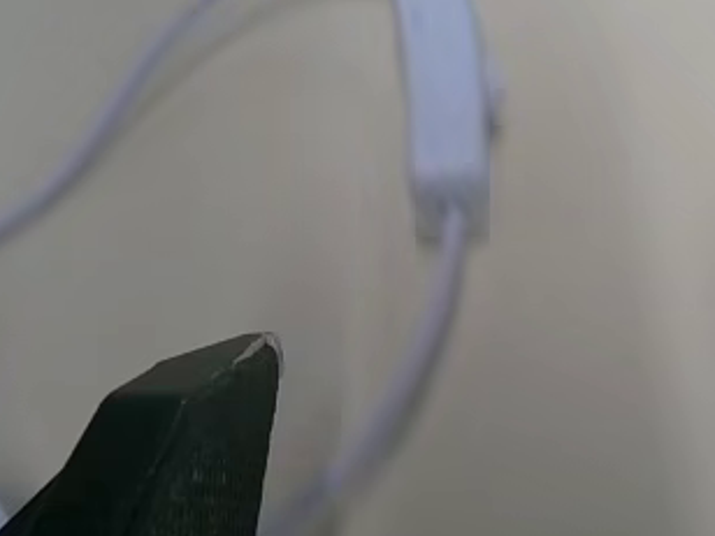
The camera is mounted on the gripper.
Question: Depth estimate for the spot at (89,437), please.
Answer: 7.9cm

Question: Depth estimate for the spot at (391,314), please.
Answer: 16.6cm

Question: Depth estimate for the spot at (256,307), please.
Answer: 17.6cm

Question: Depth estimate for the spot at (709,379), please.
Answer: 14.3cm

